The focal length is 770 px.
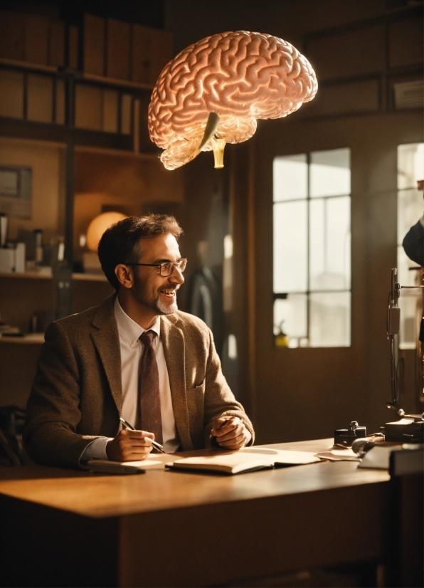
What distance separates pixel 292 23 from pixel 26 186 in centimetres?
200

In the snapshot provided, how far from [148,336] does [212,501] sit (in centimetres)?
109

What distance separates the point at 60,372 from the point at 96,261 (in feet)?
8.12

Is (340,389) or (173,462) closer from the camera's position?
(173,462)

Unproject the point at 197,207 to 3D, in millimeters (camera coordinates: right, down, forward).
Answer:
(-92, -543, 4820)

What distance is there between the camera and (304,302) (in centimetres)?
446

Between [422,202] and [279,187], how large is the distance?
837 millimetres

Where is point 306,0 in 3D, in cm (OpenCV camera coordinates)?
(60, -187, 489)

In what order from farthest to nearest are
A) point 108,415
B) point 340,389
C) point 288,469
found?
point 340,389
point 108,415
point 288,469

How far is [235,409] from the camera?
2455 millimetres

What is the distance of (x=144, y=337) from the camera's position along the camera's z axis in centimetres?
235

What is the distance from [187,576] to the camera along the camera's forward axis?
48.9 inches

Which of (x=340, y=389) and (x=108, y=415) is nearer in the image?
(x=108, y=415)

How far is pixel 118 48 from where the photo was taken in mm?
4602

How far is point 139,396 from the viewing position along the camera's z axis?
228 cm

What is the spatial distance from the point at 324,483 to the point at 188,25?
4053mm

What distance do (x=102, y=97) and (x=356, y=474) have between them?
3.48 m

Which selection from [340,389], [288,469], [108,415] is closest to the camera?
[288,469]

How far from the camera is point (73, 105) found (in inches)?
177

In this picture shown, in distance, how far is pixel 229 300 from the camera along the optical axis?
470cm

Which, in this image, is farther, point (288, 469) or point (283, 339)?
point (283, 339)

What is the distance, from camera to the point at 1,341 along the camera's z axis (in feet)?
14.1

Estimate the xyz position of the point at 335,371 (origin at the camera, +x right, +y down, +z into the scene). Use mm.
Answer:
(678, 424, 4215)
